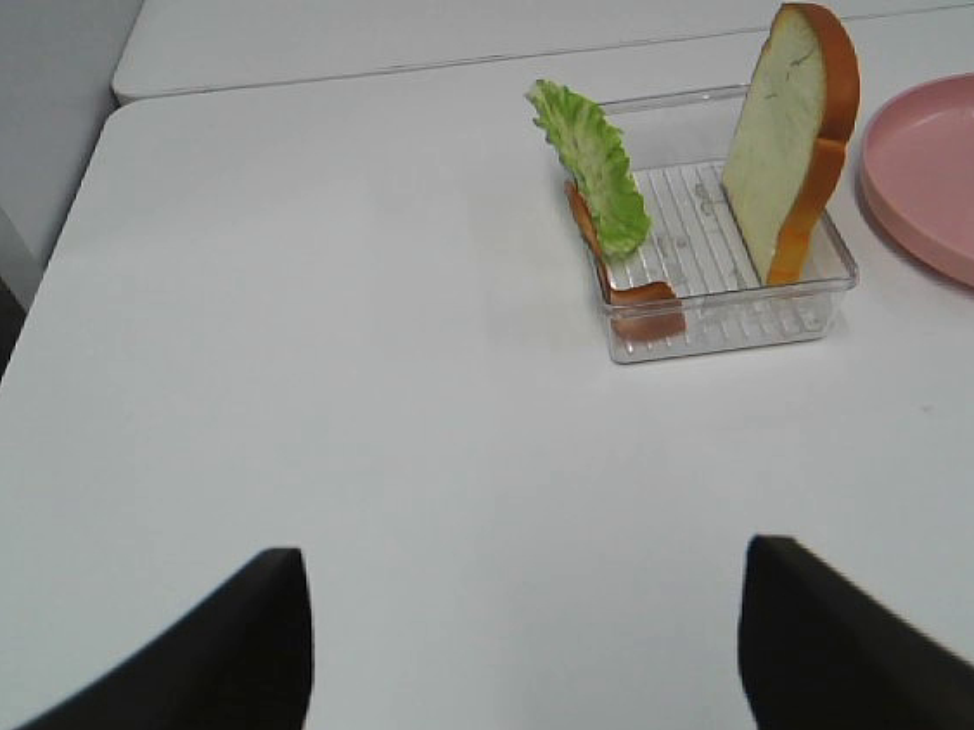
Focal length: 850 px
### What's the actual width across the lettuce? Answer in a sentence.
In reality, the lettuce is 3.6 cm wide.

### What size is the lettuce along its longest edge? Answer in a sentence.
The estimate for the length of the lettuce is 11.0 cm.

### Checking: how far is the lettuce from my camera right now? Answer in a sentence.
The depth of the lettuce is 51.1 cm.

